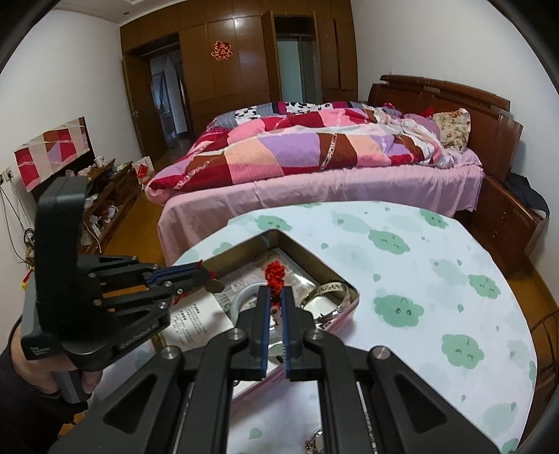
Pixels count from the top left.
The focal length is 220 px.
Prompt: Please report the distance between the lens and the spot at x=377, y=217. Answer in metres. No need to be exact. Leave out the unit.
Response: 0.3

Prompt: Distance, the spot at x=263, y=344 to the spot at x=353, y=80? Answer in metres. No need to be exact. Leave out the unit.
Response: 3.8

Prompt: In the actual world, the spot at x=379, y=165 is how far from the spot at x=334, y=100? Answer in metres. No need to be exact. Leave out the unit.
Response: 2.6

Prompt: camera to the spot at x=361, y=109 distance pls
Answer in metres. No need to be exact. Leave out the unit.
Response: 1.2

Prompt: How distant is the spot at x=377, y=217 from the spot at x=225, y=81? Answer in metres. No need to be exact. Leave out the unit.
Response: 3.2

